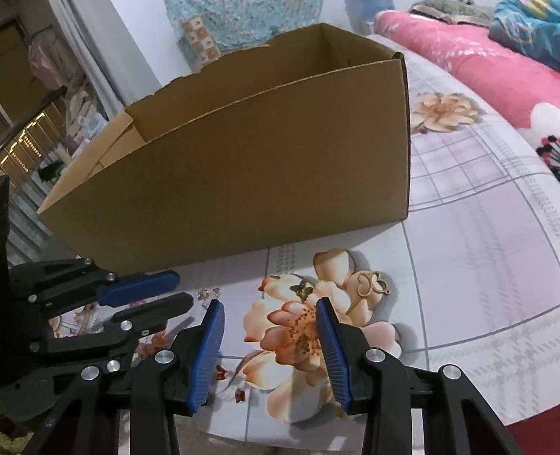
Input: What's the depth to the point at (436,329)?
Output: Its depth is about 11.7 cm.
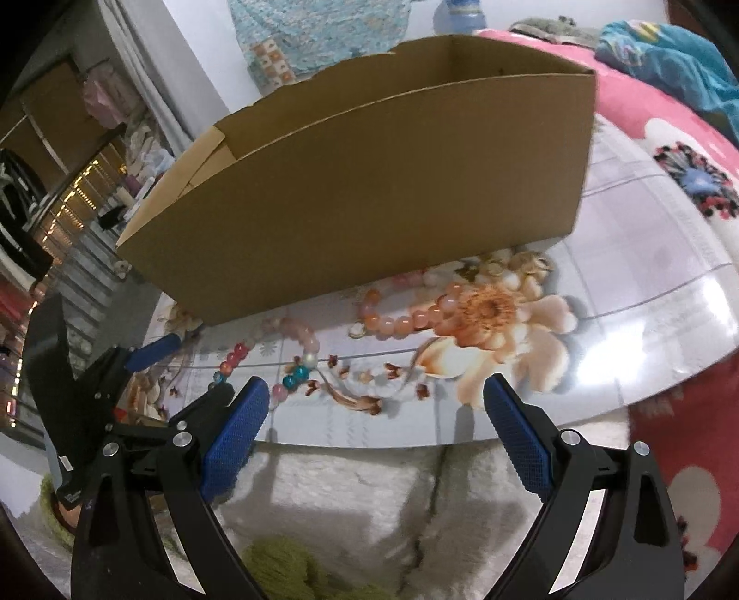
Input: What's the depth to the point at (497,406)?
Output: Its depth is about 9.7 cm.
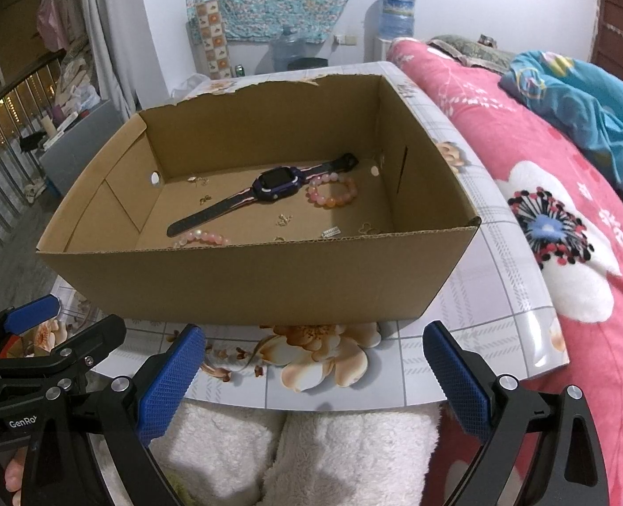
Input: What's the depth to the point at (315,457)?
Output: Its depth is about 16.0 cm.
